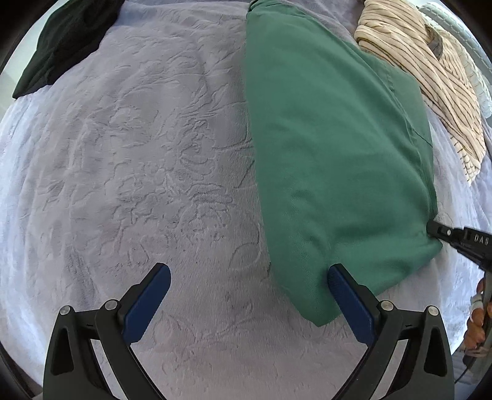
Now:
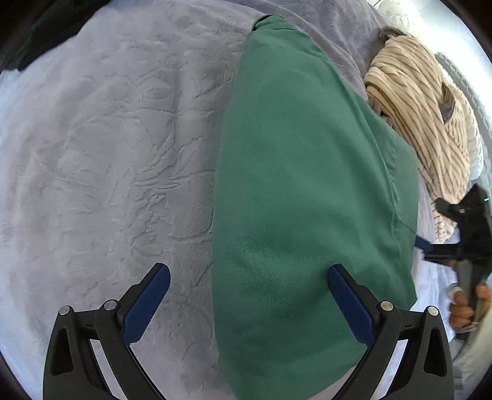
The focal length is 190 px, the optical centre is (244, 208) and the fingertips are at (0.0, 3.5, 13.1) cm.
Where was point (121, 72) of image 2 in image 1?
[152, 58]
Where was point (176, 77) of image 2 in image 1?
[198, 54]
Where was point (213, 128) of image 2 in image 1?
[234, 77]
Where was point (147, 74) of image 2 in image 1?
[174, 55]
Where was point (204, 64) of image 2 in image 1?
[217, 43]
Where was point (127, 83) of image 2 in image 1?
[160, 63]
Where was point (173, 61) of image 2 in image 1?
[192, 46]
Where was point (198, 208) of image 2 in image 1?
[234, 126]
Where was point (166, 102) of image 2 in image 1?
[195, 68]
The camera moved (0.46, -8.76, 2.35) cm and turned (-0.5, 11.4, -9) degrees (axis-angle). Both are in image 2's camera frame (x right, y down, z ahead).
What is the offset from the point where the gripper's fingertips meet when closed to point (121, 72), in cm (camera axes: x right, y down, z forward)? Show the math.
In image 1: (152, 58)
Lens distortion: too large to triangulate
Estimated depth ≈ 13.3 cm
Right of the camera ≈ -13.5 cm
Down from the camera ≈ -14.8 cm
Offset = (right, down, depth) - fingertips = (-13.5, -14.8, 13.3) - (0.0, 3.5, 13.1) = (-13.5, -18.3, 0.2) cm
Between the fingers? no
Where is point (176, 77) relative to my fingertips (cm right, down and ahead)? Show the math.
In image 1: (198, 54)
Lens distortion: too large to triangulate
Estimated depth ≈ 14.8 cm
Right of the camera ≈ -6.8 cm
Down from the camera ≈ -13.2 cm
Offset = (right, down, depth) - fingertips = (-6.8, -13.2, 14.8) - (0.0, 3.5, 13.1) = (-6.8, -16.7, 1.7) cm
Between the fingers? no
